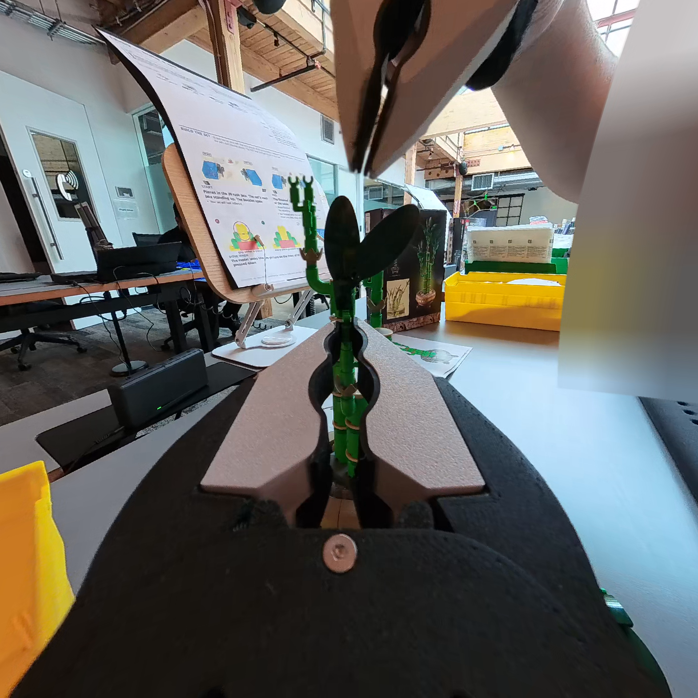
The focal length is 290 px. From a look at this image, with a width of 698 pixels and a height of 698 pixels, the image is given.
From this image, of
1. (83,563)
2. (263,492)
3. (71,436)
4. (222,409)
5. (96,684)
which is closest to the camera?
(96,684)

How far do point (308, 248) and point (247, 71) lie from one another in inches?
230.86

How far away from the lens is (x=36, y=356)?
2.530 meters

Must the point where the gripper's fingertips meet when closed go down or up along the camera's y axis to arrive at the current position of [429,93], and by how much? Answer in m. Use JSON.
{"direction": "up", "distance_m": 0.066}

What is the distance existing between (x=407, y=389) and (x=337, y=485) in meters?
0.139

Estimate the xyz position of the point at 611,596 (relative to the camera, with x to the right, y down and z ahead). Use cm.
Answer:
(15.5, 14.6, 17.3)

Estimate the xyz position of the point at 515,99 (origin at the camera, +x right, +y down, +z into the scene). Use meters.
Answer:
(0.125, -0.188, 0.221)

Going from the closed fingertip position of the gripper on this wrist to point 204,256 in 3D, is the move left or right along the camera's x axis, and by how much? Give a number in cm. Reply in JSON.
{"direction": "left", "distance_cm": 20.0}

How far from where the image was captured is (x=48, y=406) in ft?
5.797

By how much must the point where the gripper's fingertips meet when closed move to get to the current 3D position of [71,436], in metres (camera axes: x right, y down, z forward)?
(-0.322, 0.117, 0.188)

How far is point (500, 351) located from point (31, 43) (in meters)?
5.095

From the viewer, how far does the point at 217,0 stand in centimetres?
250.9

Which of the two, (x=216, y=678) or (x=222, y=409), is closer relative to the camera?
(x=216, y=678)

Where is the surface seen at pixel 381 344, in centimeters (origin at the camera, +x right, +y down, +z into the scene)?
(1.3, -0.2, 11.2)

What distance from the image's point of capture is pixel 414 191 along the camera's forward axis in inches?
62.12

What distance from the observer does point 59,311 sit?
1.188 metres

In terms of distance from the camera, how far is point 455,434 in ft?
0.249

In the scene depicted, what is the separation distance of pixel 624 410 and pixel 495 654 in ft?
1.512

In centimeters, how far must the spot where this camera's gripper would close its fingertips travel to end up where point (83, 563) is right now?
25.5

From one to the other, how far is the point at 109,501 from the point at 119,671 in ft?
0.963

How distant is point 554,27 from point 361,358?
0.791 ft

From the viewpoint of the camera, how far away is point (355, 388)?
16.2 centimetres

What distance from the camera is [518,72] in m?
0.203

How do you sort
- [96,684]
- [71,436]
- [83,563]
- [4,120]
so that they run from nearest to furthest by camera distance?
[96,684], [83,563], [71,436], [4,120]

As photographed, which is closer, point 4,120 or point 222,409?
point 222,409

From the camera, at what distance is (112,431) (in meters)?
0.337

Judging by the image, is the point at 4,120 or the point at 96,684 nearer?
the point at 96,684
